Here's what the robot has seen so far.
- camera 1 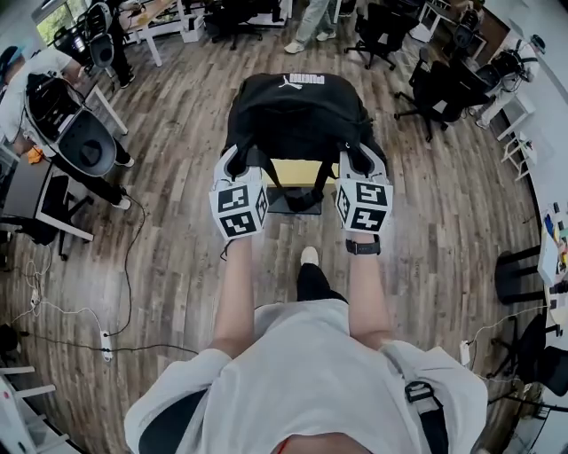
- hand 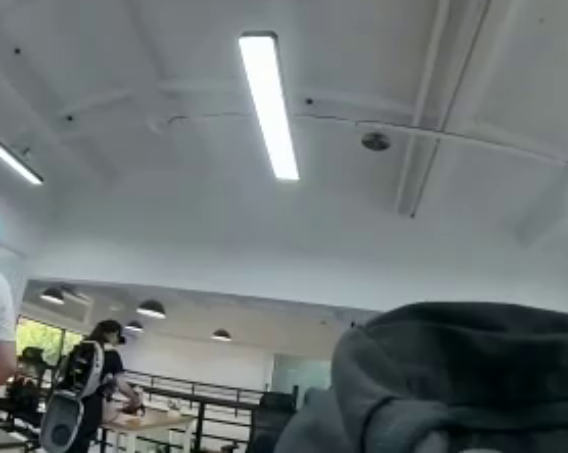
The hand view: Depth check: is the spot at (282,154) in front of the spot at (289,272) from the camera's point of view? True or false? True
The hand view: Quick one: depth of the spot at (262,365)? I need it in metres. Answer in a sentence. Measured from the camera, the spot at (262,365) is 5.37m away.
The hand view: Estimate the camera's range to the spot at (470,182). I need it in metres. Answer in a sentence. Along the camera's viewing axis, the spot at (470,182) is 3.09m out.
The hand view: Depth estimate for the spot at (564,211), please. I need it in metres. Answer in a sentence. Looking through the camera, the spot at (564,211) is about 2.63m away.
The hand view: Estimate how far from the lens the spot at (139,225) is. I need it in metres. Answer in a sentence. From where the picture was taken, the spot at (139,225) is about 4.34m away.
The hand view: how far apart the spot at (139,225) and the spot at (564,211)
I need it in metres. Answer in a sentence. The spot at (139,225) and the spot at (564,211) are 5.27m apart.
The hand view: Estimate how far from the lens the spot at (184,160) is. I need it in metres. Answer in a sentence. The spot at (184,160) is at a depth of 4.31m.
